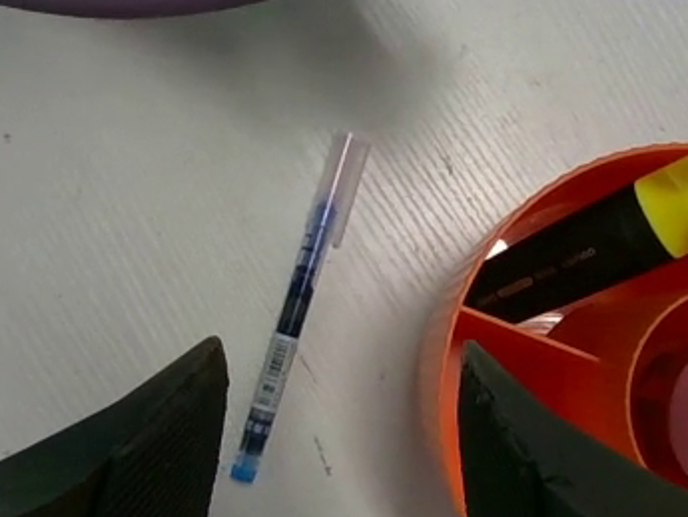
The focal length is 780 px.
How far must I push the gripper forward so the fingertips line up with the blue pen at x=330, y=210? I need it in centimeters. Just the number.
13.4
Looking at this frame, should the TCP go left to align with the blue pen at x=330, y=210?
Yes
